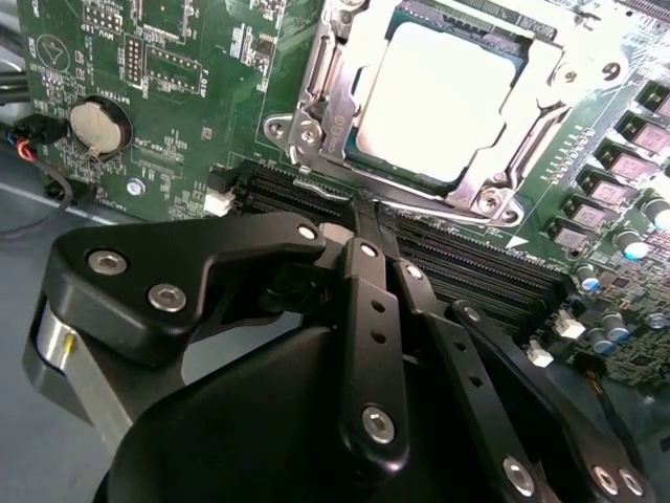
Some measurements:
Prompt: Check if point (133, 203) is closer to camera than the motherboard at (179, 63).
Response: No.

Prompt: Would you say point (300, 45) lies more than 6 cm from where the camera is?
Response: Yes.

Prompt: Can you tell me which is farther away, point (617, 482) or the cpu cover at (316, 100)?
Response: The cpu cover at (316, 100).

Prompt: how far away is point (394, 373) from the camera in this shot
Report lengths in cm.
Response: 7.4 cm.

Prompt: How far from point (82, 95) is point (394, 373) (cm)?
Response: 15.7 cm.

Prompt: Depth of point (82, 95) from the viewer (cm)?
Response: 15.6 cm.

